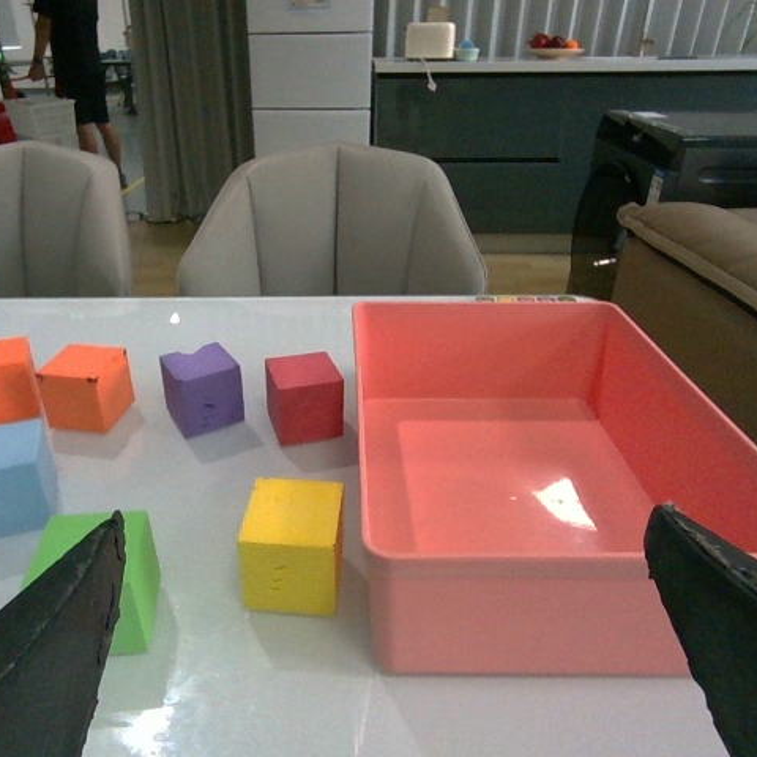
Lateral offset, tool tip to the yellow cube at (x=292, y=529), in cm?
left: 1.8 centimeters
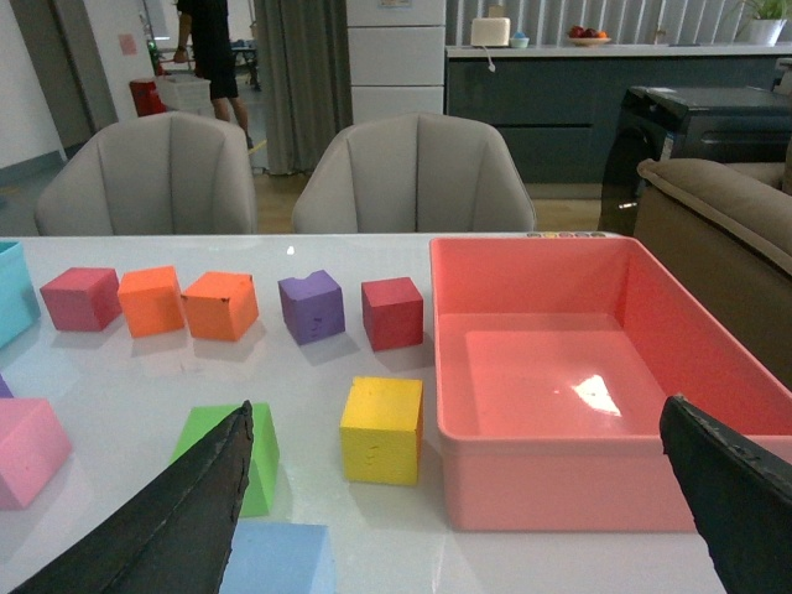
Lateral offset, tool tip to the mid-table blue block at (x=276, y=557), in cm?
left: 7.7 centimeters
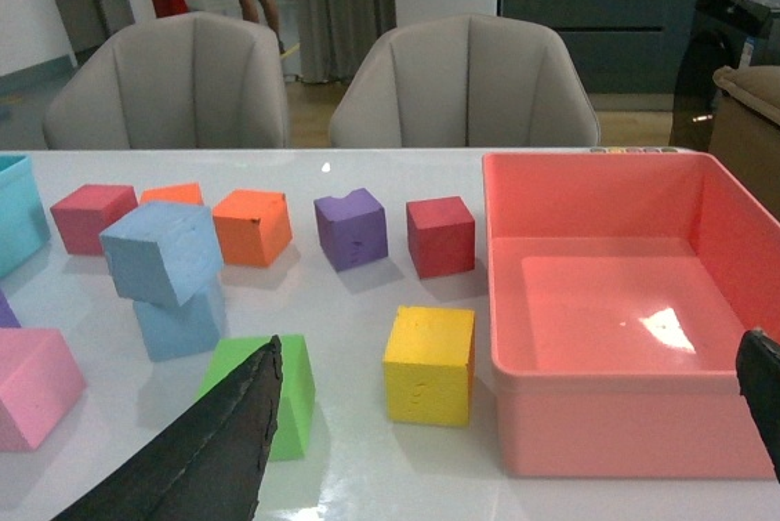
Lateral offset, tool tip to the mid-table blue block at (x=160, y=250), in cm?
left: 21.7 centimeters
